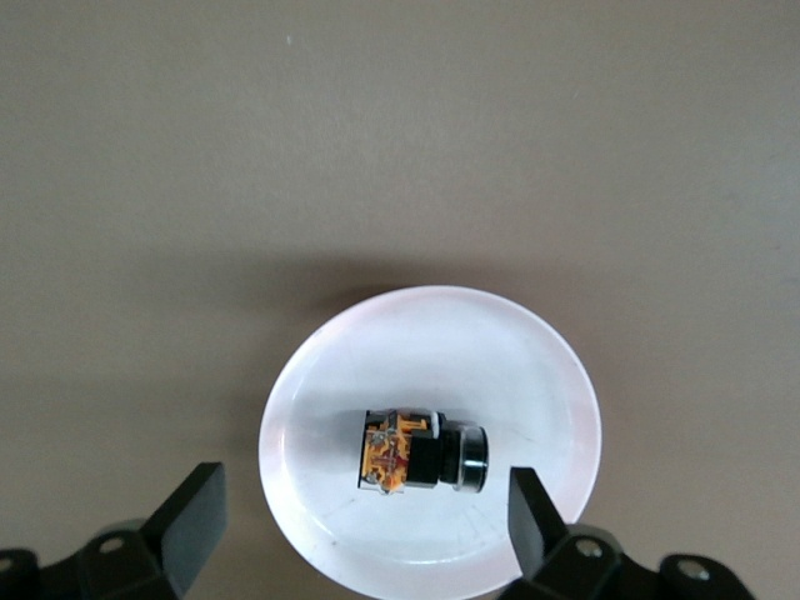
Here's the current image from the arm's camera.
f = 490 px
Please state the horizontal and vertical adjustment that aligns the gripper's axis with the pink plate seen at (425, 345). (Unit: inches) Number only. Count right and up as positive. [0.9, 1.0]
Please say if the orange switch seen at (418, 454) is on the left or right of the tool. right
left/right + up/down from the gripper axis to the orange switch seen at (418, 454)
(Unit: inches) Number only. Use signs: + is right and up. [0.8, -1.1]
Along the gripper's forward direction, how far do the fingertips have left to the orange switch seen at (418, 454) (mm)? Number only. 80
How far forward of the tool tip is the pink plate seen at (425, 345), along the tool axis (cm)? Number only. 10.3
